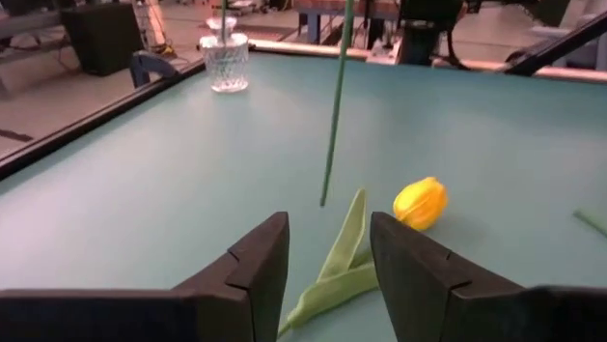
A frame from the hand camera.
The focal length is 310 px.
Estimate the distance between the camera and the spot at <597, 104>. 17.4 in
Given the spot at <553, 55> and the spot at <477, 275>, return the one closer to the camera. the spot at <477, 275>
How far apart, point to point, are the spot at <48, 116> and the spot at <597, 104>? 123.9 in
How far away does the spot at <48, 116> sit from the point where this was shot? 95.7 in
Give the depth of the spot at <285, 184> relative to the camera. 11.8 in
